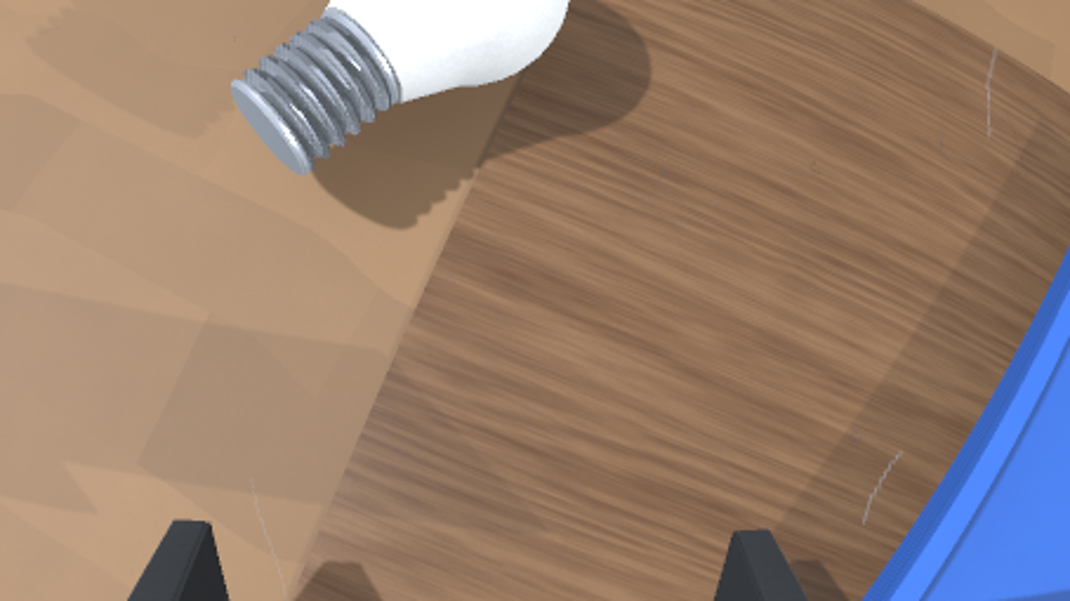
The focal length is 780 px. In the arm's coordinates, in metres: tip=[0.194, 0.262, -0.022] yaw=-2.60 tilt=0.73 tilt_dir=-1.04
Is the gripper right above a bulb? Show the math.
Bulb: at (415, 20)
Going straight down, the gripper lands at: (470, 578)
Gap right in the picture ≈ -0.012 m
Gap up in the picture ≈ 0.104 m
Picture right, in the arm's axes = (cos(yaw), sin(yaw)) = (cos(-2.60), sin(-2.60)) = (-0.857, -0.516)
Picture up, in the arm's axes = (-sin(yaw), cos(yaw)) = (0.516, -0.857)
Move = gap right × picture right + gap up × picture up = -0.012 × (-0.857, -0.516) + 0.104 × (0.516, -0.857) = (0.064, -0.083) m
Target = tip + move = (0.194, 0.262) + (0.064, -0.083) = (0.258, 0.179) m
Length of the move = √(0.064² + (-0.083)²) = 0.105 m
Lined up (within 0.02 m)? 0.105 ≥ 0.02, so no
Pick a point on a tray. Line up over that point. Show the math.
Tray: at (1068, 564)
Going straight down, the gripper lands at: (470, 578)
Gap right in the picture ≈ 0.151 m
Gap up in the picture ≈ -0.005 m
Picture right, in the arm's axes = (cos(yaw), sin(yaw)) = (cos(-2.60), sin(-2.60)) = (-0.857, -0.516)
Picture up, in the arm's axes = (-sin(yaw), cos(yaw)) = (0.516, -0.857)
Move = gap right × picture right + gap up × picture up = 0.151 × (-0.857, -0.516) + (-0.005) × (0.516, -0.857) = (-0.132, -0.074) m
Target = tip + move = (0.194, 0.262) + (-0.132, -0.074) = (0.062, 0.188) m
Length of the move = √((-0.132)² + (-0.074)²) = 0.151 m
Already lined up (within 0.02 m)? 0.151 ≥ 0.02, so no
